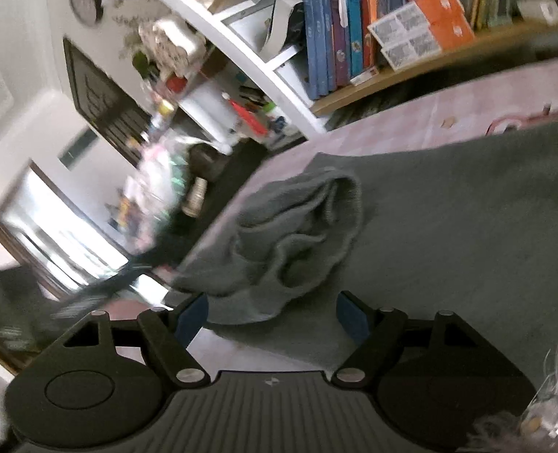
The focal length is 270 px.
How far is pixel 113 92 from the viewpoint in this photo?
1406mm

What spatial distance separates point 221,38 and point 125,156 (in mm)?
2340

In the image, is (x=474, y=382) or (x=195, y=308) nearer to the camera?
(x=474, y=382)

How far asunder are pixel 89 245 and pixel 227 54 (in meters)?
2.65

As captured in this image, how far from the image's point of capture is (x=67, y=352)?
51 millimetres

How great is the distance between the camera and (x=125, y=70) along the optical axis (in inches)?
45.39

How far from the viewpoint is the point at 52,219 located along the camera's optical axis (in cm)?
204.3

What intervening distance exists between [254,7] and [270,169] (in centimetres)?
37.5

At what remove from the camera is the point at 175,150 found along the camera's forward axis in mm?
661

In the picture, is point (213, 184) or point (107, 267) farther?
point (107, 267)

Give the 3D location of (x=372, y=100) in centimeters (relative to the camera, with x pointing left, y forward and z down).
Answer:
(-18.1, 46.6, -24.2)

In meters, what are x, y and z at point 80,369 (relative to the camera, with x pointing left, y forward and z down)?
(0.048, 0.046, 0.035)

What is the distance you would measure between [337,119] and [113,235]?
8.154ft

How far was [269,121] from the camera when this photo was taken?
636 millimetres

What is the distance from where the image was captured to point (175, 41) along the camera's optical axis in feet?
1.47

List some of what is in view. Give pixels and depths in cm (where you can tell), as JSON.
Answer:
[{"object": "grey-green knit garment", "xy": [444, 222]}, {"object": "pink tablecloth", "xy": [389, 134], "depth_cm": 30.7}]

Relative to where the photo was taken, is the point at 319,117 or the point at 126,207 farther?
the point at 126,207

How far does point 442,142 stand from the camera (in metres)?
0.22
